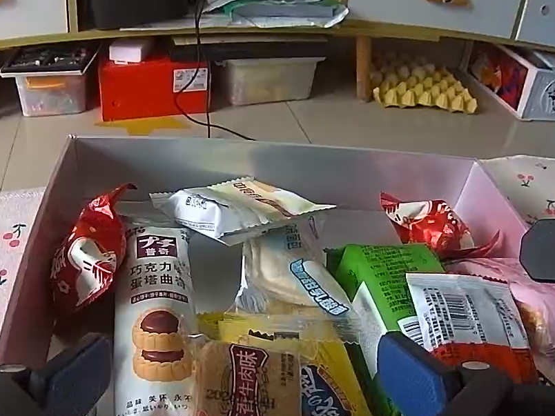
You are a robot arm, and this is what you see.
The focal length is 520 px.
Query: Splitting the photo down the middle, which half would be safe to throw away if the green packet at (x=368, y=273) is needed, right or left?
Result: left
Query: In normalised coordinates running from -1 at the left edge to +1 at the right edge, is the red box at (x=157, y=86)'s horizontal coordinate negative or positive?
Result: negative
